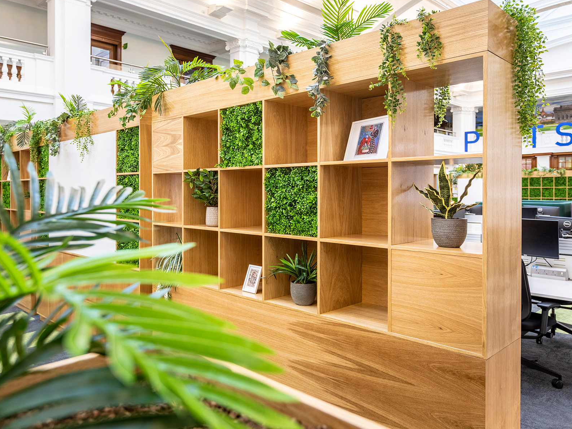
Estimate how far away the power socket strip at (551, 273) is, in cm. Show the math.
Edges: (530, 270), (567, 274)
Real size ≈ 34.0 cm
Size in pixels = √((567 − 530)² + (274 − 270)²) = 37 px
Focal length ≈ 430 px
Distance from the camera = focal length × real size / size in pixels = 430 × 34.0 / 37 = 395.1 cm
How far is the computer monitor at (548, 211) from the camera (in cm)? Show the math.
Edges: (537, 210), (559, 211)
Real size ≈ 33.2 cm
Size in pixels = √((559 − 537)² + (211 − 210)²) = 22 px
Distance from the camera = focal length × real size / size in pixels = 430 × 33.2 / 22 = 648.9 cm
